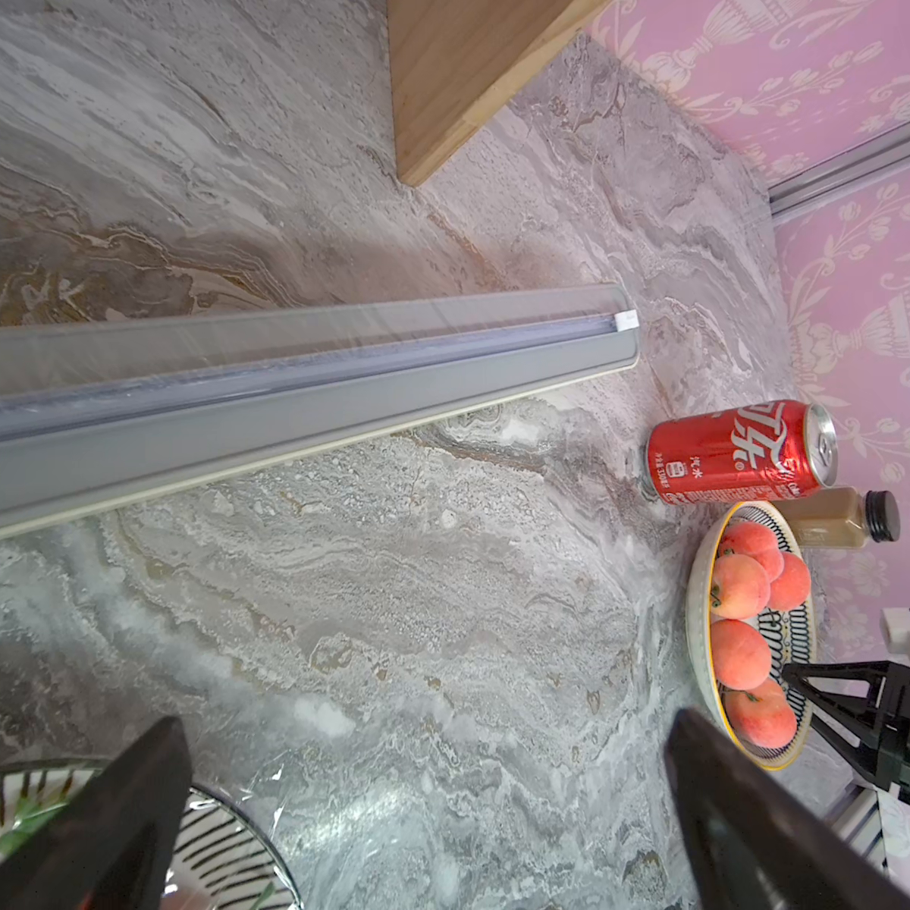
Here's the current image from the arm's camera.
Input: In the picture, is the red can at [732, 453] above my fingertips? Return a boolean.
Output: True
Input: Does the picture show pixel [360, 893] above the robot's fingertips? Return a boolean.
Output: False
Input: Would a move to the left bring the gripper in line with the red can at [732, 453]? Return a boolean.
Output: False
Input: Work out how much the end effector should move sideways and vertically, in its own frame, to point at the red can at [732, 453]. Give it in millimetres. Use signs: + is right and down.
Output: [213, 78]
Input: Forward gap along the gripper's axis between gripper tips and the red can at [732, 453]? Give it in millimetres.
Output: 257
